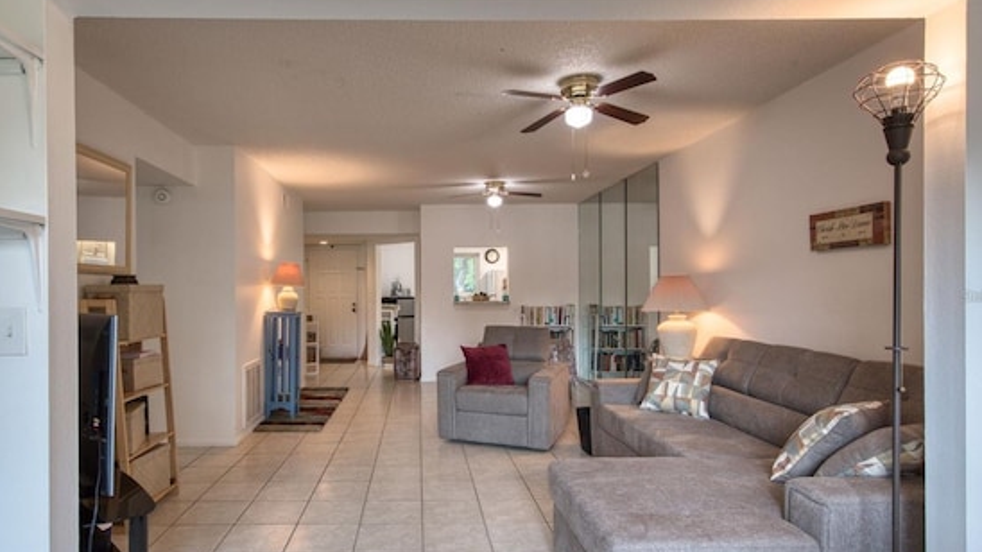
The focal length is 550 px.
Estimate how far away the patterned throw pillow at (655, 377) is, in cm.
379.9
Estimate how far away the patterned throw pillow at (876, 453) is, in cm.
188.6
